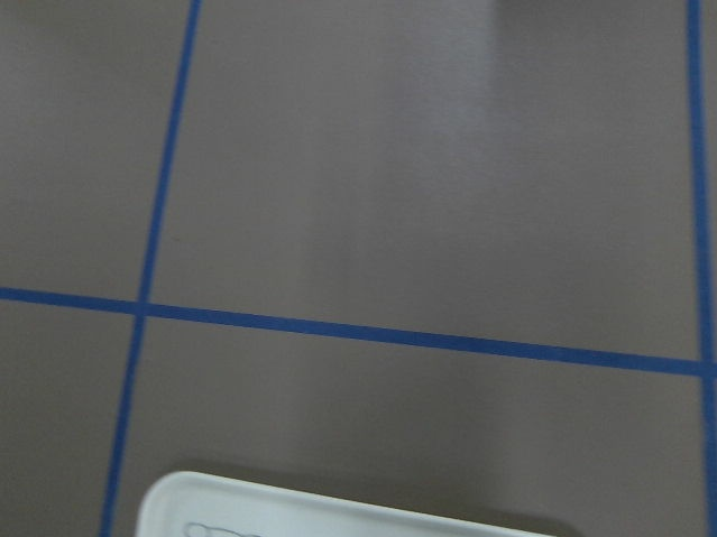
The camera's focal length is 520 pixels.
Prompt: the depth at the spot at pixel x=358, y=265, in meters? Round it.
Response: It's 0.39 m away.

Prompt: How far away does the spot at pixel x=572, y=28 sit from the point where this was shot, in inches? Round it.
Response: Maybe 15 in.

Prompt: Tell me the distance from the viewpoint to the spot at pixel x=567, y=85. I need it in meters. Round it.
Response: Roughly 0.38 m.

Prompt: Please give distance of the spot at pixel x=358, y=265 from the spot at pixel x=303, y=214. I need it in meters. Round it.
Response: Roughly 0.06 m in a straight line.

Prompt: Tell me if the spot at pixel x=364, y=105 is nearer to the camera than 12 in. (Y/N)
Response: N

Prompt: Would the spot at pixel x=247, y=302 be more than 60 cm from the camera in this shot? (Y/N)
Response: N

